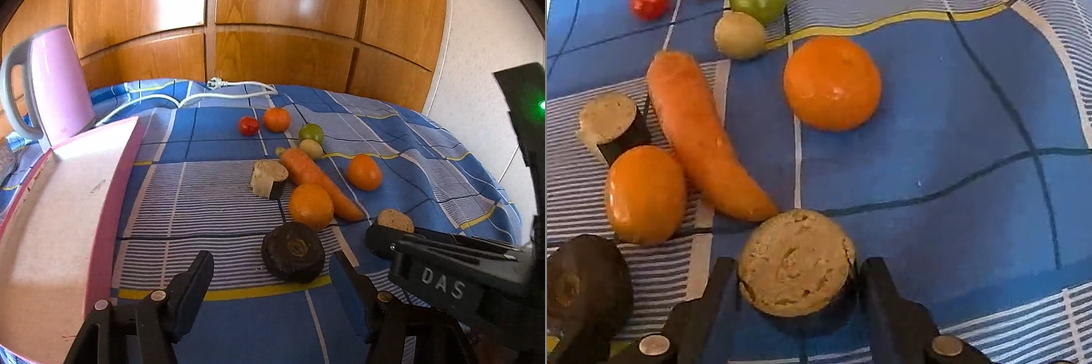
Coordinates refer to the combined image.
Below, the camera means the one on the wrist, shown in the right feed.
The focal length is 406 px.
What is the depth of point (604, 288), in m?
0.12
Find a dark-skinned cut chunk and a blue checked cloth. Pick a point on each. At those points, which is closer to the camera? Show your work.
Dark-skinned cut chunk: pixel (797, 272), depth: about 11.0 cm
Blue checked cloth: pixel (1071, 108), depth: about 14.5 cm
Compare the depths: 11.0 < 14.5
Closer: dark-skinned cut chunk
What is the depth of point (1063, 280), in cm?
11.4
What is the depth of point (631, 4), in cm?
24.7
